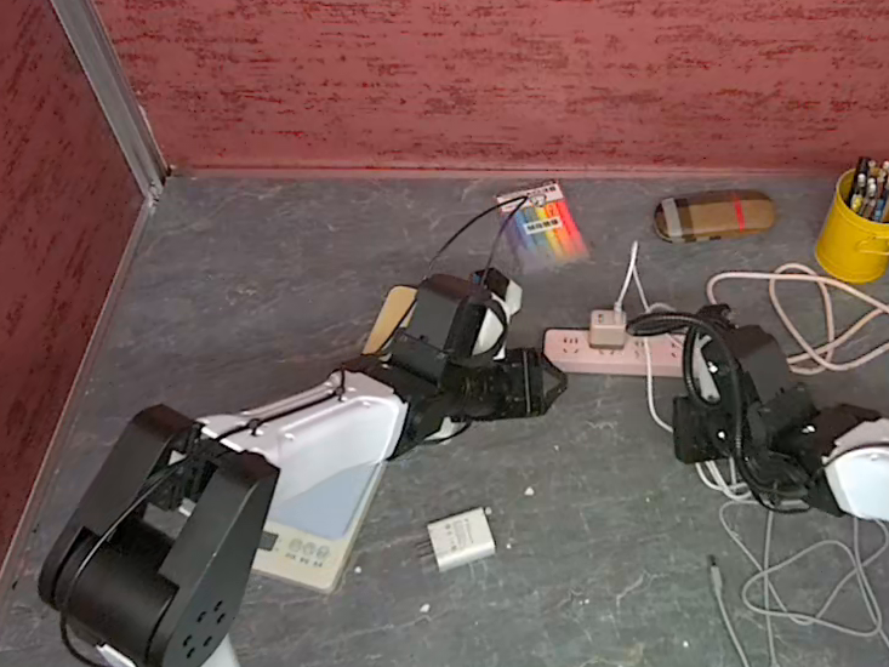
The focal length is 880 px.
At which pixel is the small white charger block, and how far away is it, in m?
(462, 537), 0.882 m
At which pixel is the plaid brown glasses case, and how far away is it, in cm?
(677, 218), 114.8 cm
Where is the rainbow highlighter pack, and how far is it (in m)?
(546, 235), 1.155 m
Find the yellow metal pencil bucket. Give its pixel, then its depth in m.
(853, 246), 1.070 m
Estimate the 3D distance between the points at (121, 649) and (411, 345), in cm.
33.0
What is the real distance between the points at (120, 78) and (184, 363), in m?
0.381
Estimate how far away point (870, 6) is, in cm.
105.1
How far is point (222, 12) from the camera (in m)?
1.060
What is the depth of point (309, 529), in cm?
88.4
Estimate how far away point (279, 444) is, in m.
0.537
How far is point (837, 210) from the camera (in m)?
1.069
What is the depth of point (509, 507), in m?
0.927
